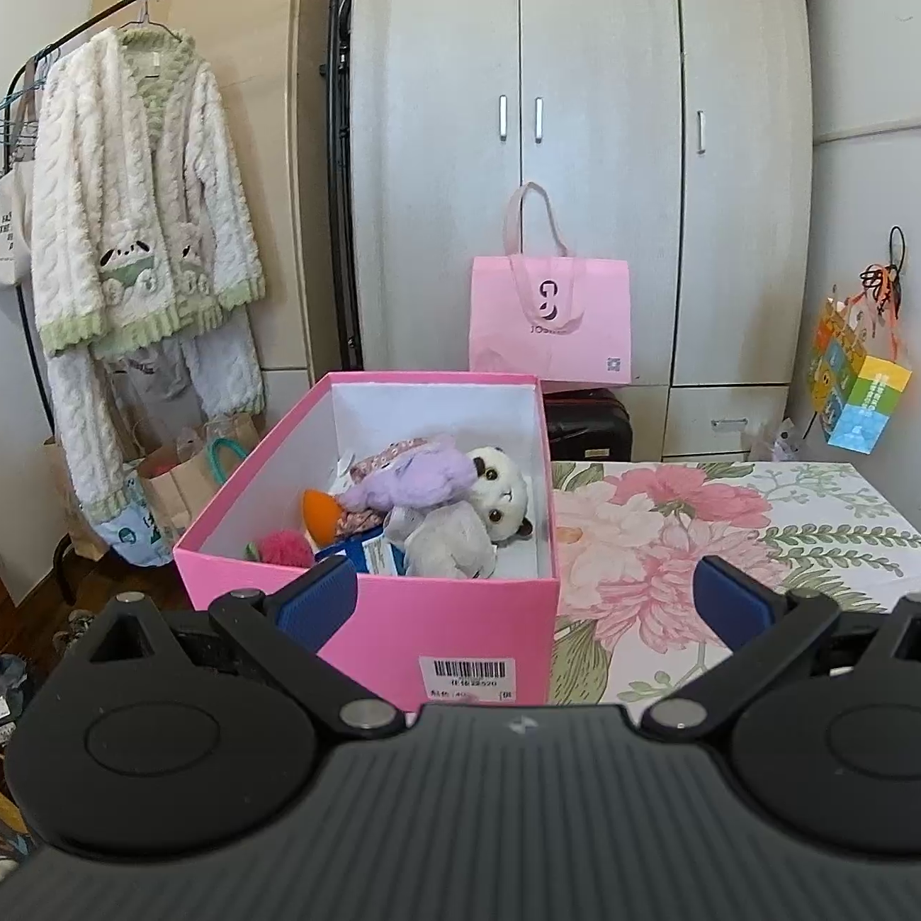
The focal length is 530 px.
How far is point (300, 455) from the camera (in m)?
0.42
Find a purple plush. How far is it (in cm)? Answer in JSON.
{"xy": [433, 475], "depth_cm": 34.1}
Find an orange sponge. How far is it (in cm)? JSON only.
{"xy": [322, 513], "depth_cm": 39.2}
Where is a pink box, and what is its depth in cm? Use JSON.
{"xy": [409, 625], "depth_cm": 24.1}
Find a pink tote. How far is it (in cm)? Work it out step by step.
Position in the image: (555, 318)
Opposite edges: (472, 282), (629, 284)
Size in pixels = sqrt((629 - 472)**2 + (284 - 282)**2) = 157 px
Real size ~ 31.0 cm
Distance = focal length * real size / size in pixels = 530 * 31.0 / 157 = 104.6 cm
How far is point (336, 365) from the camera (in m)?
1.35
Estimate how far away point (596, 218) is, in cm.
103.8
